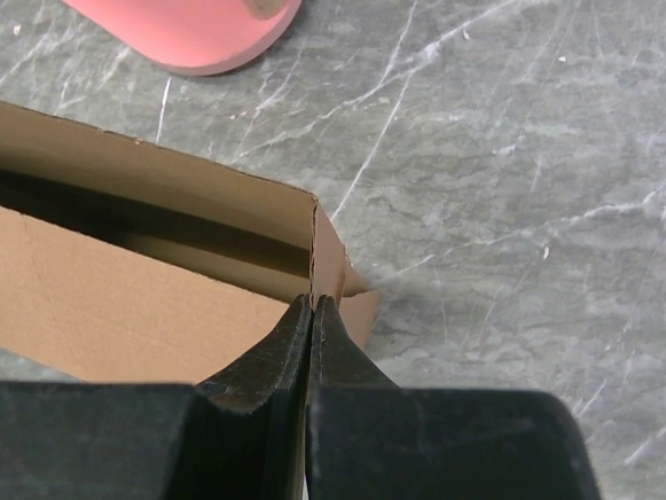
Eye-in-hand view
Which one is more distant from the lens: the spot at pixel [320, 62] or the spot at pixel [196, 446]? the spot at pixel [320, 62]
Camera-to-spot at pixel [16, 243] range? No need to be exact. 0.19 metres
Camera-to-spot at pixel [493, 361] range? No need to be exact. 0.34 metres
